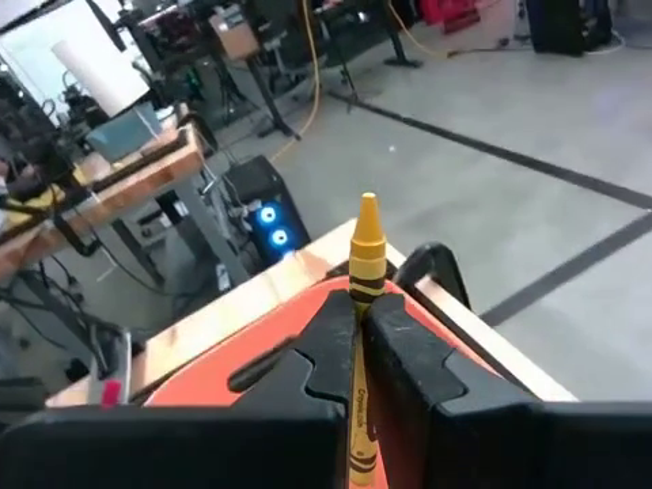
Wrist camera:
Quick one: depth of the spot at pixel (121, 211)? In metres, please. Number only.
1.283
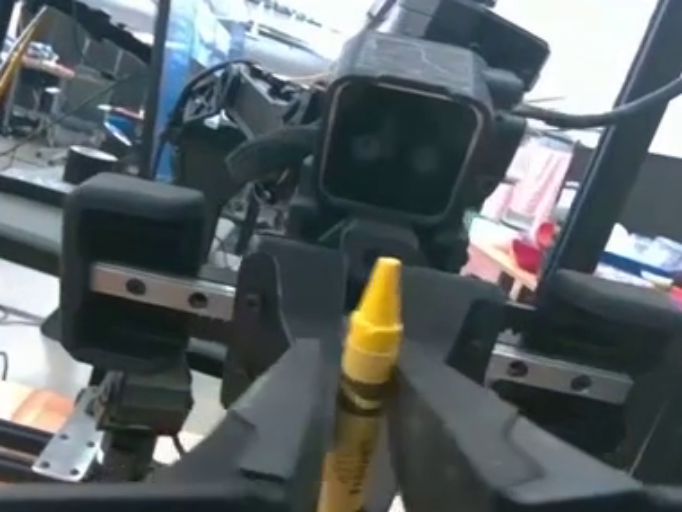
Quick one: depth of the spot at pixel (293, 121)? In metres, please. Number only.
0.277
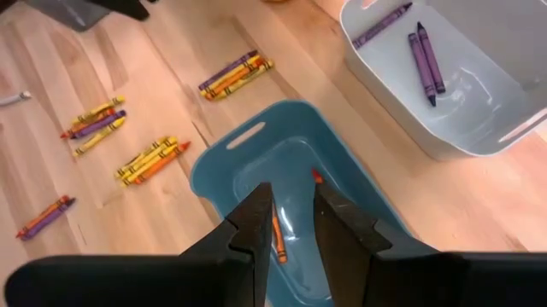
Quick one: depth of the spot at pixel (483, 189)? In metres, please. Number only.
0.287
